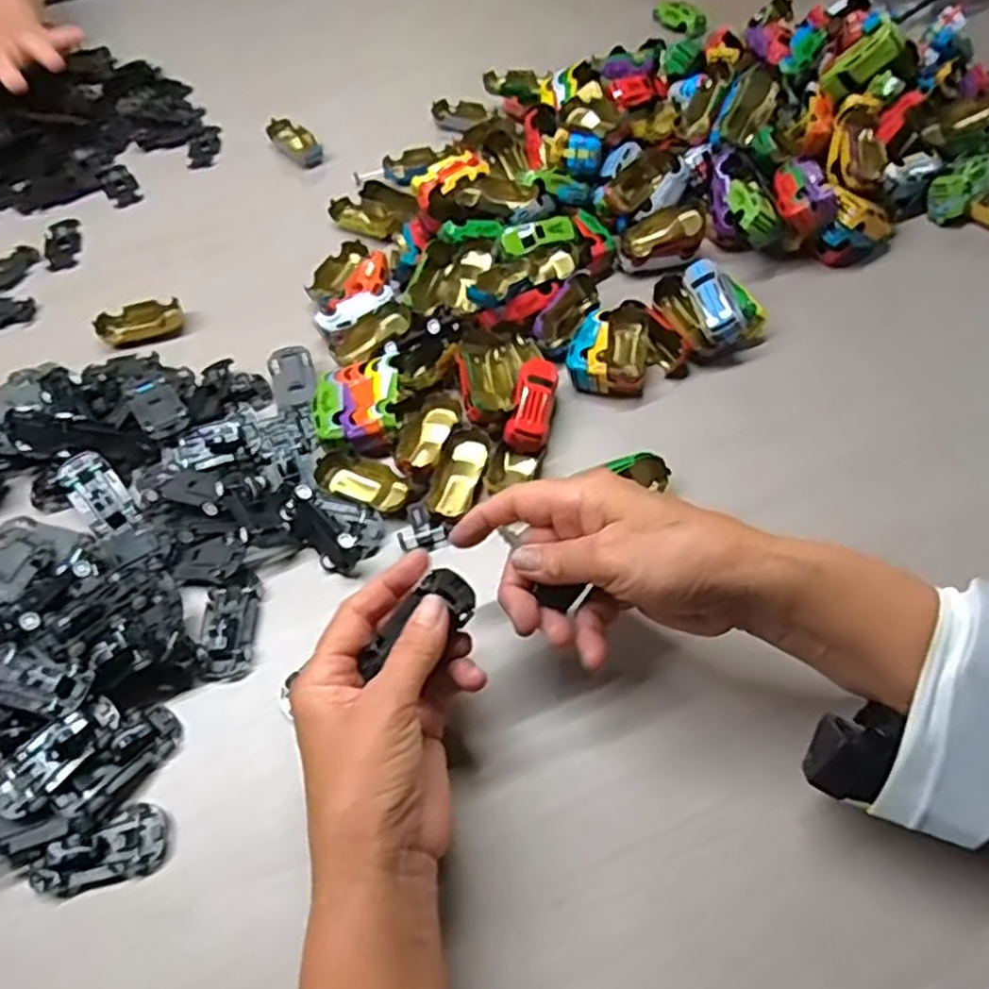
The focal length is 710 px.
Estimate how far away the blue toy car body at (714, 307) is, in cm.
49.9
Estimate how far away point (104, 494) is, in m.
0.462
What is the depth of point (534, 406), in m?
0.468
